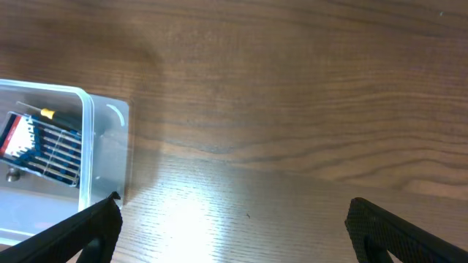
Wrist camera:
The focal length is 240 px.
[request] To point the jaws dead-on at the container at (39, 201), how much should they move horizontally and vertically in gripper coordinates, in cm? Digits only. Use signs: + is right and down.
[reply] (-30.7, 18.6)
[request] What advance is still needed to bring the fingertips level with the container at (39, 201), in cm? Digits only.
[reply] 21.9
